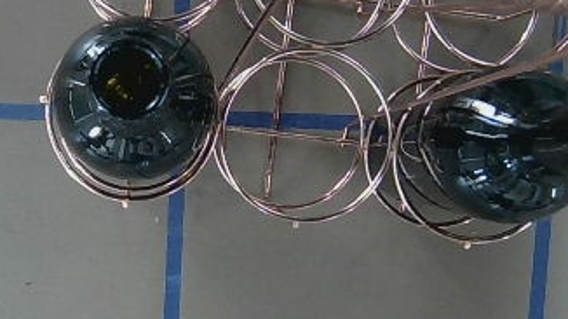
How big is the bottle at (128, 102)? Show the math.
Actual size ≈ 7.1 cm
Opposite edges: (53, 117), (214, 85)
Apparent size = √((214 - 53)² + (117 - 85)²) = 164 px
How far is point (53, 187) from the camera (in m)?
0.509
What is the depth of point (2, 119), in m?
0.504
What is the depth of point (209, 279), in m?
0.517
